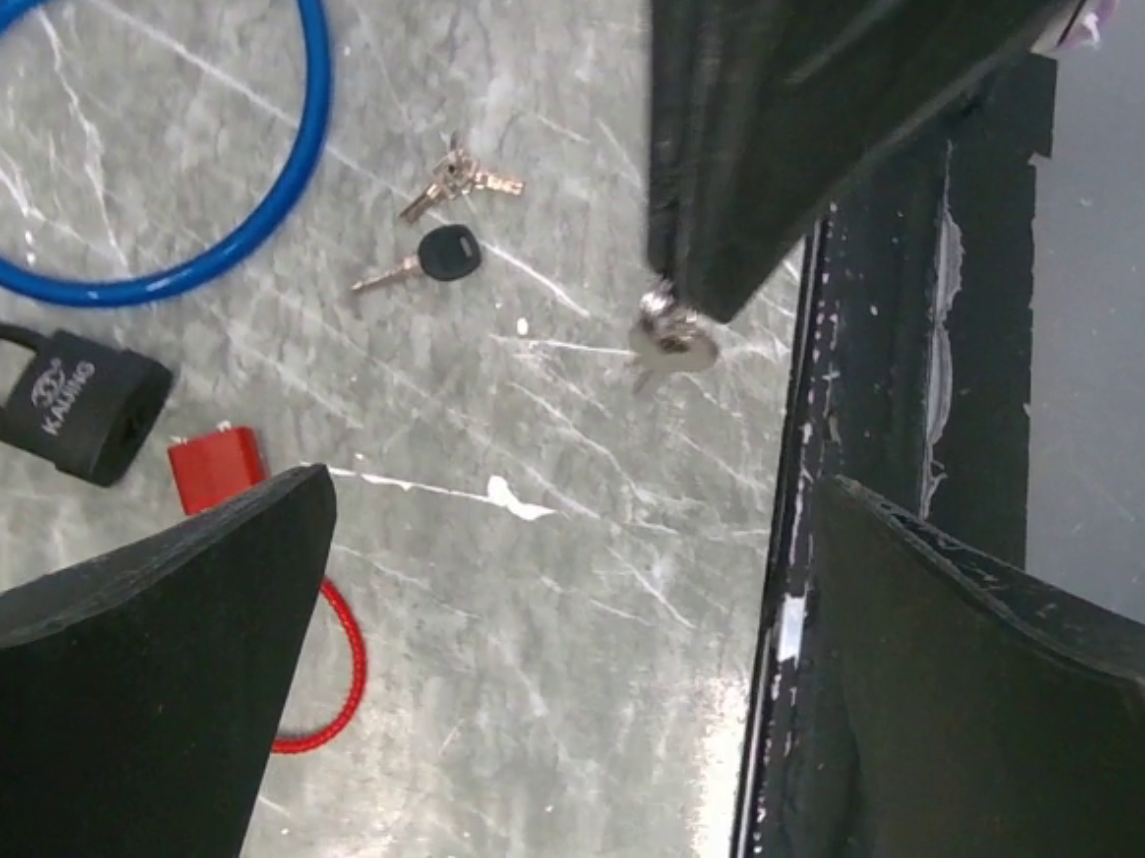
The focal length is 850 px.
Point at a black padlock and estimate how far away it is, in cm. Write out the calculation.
Pixel: (75, 416)
Edges: (26, 451), (72, 335)
Size in pixels = sqrt((72 - 26)^2 + (451 - 335)^2) = 125 px
Physical size: about 5.1 cm
Depth = focal length * physical size / size in pixels = 850 * 5.1 / 125 = 34.7 cm
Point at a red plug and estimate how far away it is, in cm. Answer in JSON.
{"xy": [215, 459], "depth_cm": 35.7}
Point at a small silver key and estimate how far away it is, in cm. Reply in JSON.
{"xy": [457, 174], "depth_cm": 42.1}
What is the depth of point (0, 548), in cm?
35.6
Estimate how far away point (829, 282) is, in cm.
43.7
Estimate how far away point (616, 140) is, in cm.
44.2
